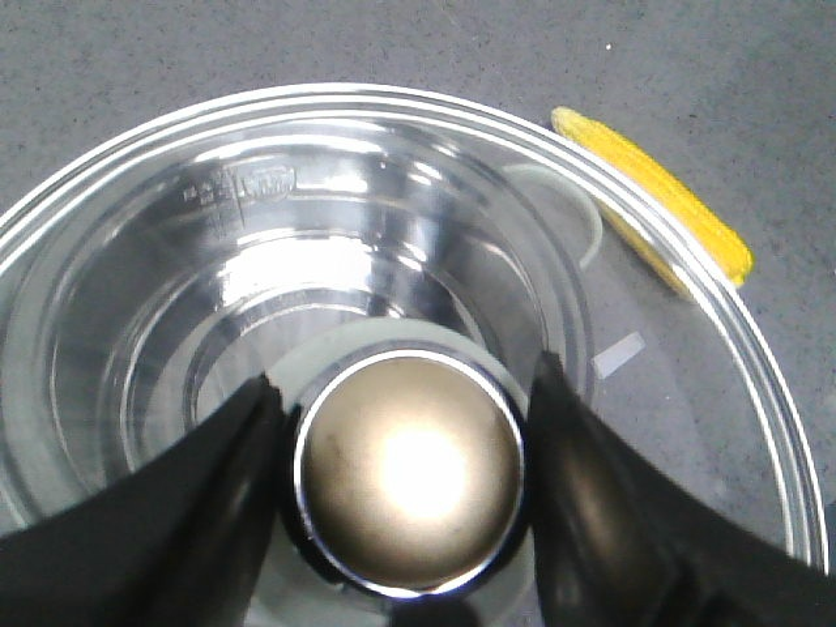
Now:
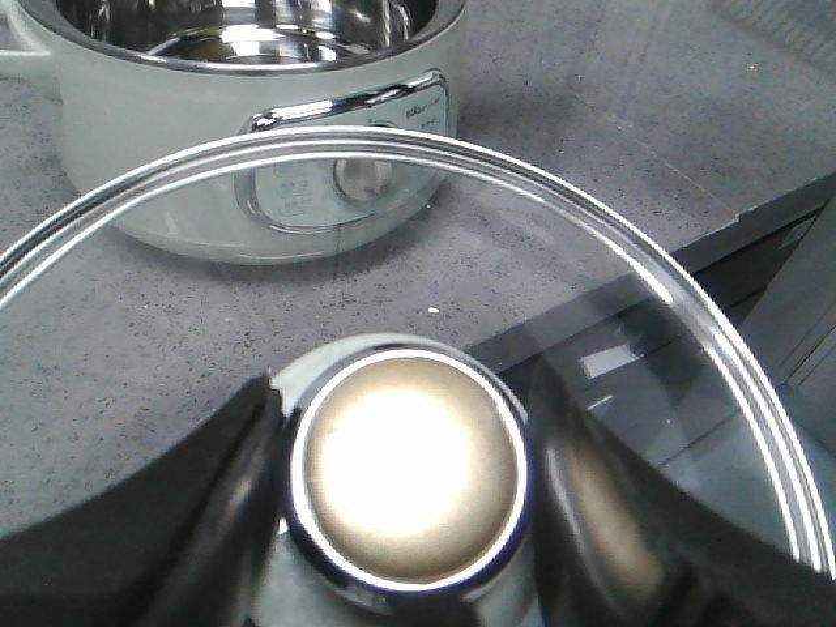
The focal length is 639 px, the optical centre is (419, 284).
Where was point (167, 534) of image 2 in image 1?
on the gripper
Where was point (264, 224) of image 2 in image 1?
out of view
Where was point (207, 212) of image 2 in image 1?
out of view
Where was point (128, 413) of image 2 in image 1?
out of view
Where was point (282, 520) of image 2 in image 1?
moved
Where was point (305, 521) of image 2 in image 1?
moved
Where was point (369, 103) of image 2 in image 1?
hidden
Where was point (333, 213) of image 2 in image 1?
out of view
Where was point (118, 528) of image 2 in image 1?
on the gripper
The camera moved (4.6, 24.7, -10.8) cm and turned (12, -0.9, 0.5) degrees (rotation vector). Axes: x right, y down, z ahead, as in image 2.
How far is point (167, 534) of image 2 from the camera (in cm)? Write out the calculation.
In image 1: it moves with the camera, so can't triangulate
Depth by eye ~ 7.0 cm
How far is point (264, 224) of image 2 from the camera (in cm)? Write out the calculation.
In image 1: out of view, so can't triangulate
Depth by eye ~ 32.7 cm
